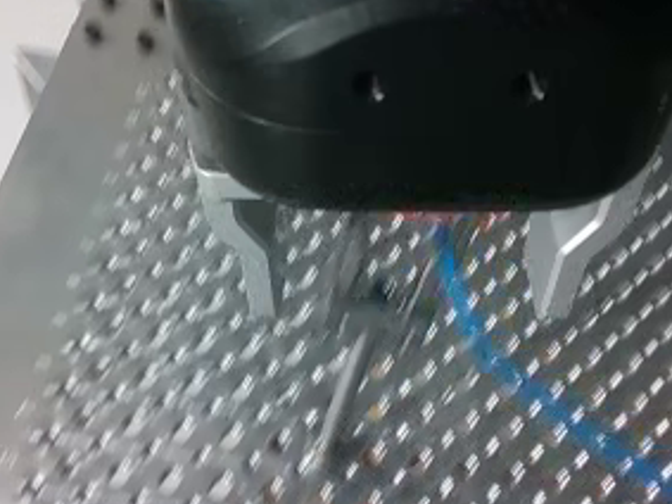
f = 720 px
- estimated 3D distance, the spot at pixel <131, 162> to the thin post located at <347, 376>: 19.0 centimeters
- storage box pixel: Storage box not visible
